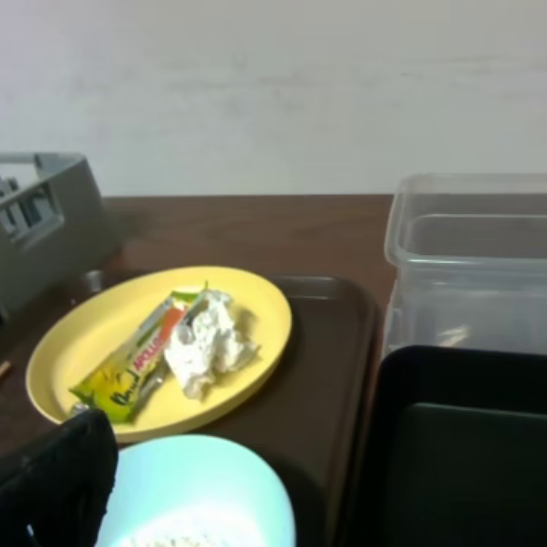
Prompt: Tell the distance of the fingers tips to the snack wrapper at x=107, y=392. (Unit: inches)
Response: Around 11.0 in.

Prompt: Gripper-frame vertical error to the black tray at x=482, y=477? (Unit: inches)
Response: Down by 5.7 in.

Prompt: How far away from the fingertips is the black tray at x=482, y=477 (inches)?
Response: Around 8.2 in.

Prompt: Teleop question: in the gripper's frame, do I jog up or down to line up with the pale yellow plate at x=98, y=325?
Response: Down.

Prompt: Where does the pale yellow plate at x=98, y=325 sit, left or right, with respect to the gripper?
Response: Left.

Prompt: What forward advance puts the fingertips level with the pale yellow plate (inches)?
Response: Around 10.6 in.

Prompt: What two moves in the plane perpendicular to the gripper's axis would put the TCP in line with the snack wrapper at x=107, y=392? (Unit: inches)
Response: Left by 6.3 in; down by 5.3 in.

